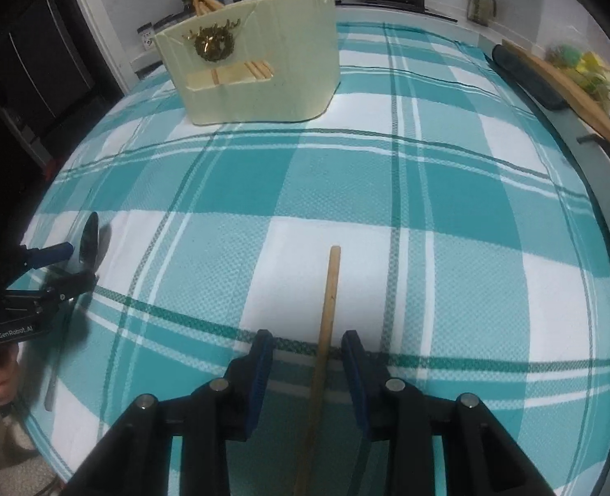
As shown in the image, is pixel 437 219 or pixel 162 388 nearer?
pixel 162 388

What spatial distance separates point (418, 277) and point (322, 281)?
5.4 centimetres

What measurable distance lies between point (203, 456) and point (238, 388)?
0.030 m

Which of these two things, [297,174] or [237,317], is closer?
[237,317]

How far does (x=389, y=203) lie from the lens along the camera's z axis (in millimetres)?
156

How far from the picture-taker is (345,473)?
0.085 meters

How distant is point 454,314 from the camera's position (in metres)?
0.116

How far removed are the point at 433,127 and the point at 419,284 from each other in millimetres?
158

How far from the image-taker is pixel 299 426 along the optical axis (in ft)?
0.330

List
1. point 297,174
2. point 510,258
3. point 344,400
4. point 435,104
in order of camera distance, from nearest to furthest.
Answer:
1. point 344,400
2. point 510,258
3. point 297,174
4. point 435,104

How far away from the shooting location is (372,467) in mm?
85

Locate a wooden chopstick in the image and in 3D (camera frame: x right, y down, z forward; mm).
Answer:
(328,310), at (12, 32, 128)

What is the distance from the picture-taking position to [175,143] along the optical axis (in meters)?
0.230

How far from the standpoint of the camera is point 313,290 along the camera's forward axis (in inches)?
5.30

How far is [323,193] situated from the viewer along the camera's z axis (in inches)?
6.54

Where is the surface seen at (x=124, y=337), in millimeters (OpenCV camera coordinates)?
(-123, 58, 132)

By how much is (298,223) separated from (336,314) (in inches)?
2.42

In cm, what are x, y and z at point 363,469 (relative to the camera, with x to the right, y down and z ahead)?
(2.9, 10.6, 8.5)
